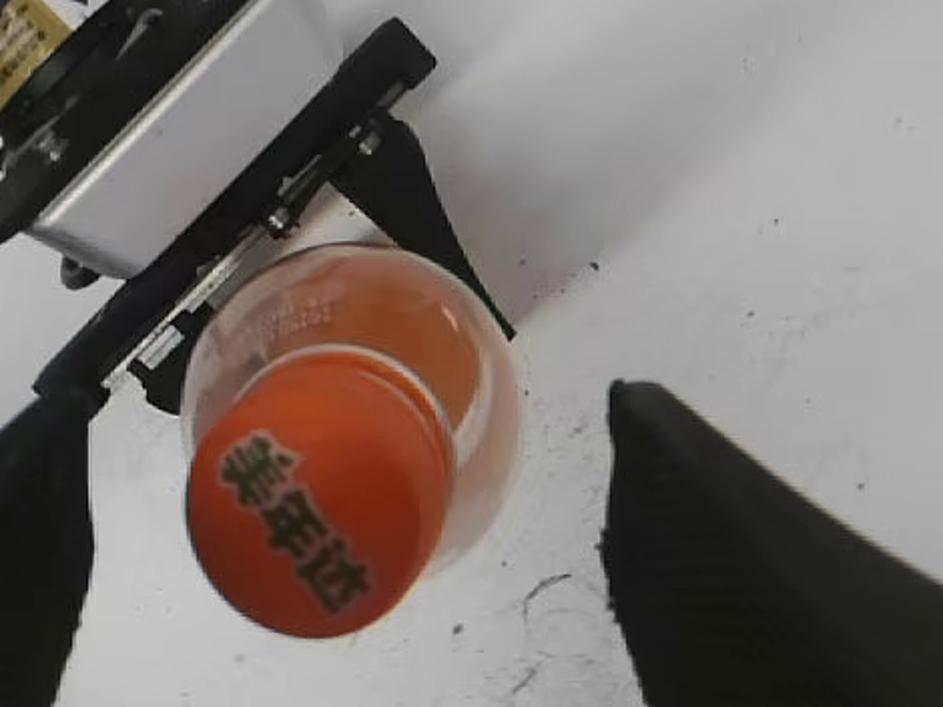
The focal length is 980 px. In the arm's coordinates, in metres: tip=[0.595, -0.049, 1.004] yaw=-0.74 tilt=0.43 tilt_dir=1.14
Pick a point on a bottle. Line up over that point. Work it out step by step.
Bottle: pixel (352, 398)
Spot straight below the gripper: (350, 468)
Gap right in the picture ≈ 0.001 m
Gap up in the picture ≈ 0.009 m
Picture right, in the arm's axes = (cos(yaw), sin(yaw)) = (cos(-0.74), sin(-0.74)) = (0.738, -0.674)
Picture up, in the arm's axes = (-sin(yaw), cos(yaw)) = (0.674, 0.738)
Move = gap right × picture right + gap up × picture up = 0.001 × (0.738, -0.674) + 0.009 × (0.674, 0.738) = (0.007, 0.006) m
New position = tip + move = (0.595, -0.049) + (0.007, 0.006) = (0.602, -0.043) m
Distance to move = √(0.007² + 0.006²) = 0.009 m
Lined up already (within 0.02 m)? 0.009 < 0.02, so yes
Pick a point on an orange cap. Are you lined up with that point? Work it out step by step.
Orange cap: pixel (322, 479)
Spot straight below the gripper: (350, 468)
Gap right in the picture ≈ -0.002 m
Gap up in the picture ≈ 0.001 m
Picture right, in the arm's axes = (cos(yaw), sin(yaw)) = (cos(-0.74), sin(-0.74)) = (0.738, -0.674)
Picture up, in the arm's axes = (-sin(yaw), cos(yaw)) = (0.674, 0.738)
Move = gap right × picture right + gap up × picture up = -0.002 × (0.738, -0.674) + 0.001 × (0.674, 0.738) = (-0.001, 0.002) m
New position = tip + move = (0.595, -0.049) + (-0.001, 0.002) = (0.594, -0.047) m
Distance to move = √((-0.001)² + 0.002²) = 0.002 m
Lined up (within 0.02 m)? 0.002 < 0.02, so yes
